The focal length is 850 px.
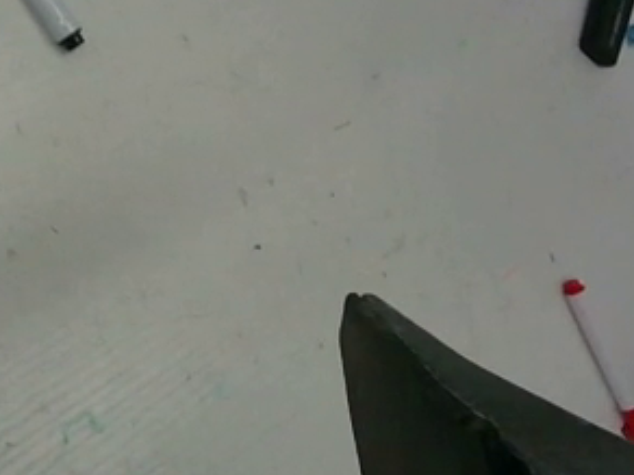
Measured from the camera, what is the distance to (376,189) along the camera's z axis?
37.8 centimetres

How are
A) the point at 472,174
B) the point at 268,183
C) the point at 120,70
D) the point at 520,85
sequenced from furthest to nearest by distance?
1. the point at 520,85
2. the point at 472,174
3. the point at 268,183
4. the point at 120,70

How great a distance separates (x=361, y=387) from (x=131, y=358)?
176 mm

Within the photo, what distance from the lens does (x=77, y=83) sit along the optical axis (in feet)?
0.961

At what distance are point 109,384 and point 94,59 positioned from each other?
0.117 meters

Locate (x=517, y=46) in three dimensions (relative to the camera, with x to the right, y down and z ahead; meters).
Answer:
(0.102, -0.099, 0.449)

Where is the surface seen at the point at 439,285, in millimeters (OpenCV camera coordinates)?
(53, 21, 394)

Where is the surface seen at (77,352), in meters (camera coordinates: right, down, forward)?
(-0.082, 0.039, 0.284)

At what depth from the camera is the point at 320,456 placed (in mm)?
344

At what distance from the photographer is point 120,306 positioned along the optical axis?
29.6cm

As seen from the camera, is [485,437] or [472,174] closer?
[485,437]

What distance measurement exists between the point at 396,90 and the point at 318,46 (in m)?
0.046

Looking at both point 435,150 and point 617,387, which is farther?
point 617,387

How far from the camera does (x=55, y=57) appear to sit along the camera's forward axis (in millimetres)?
288

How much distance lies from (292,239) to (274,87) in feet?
0.207

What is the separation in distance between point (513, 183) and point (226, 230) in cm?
17.1

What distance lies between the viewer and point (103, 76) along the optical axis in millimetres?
300

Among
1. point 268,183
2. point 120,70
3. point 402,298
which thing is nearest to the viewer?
point 120,70

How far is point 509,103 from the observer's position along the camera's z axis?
1.443 feet

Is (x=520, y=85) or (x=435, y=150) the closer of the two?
(x=435, y=150)

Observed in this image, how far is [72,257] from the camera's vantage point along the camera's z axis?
28.6 cm

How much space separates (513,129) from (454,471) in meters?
0.363

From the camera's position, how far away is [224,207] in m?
0.327
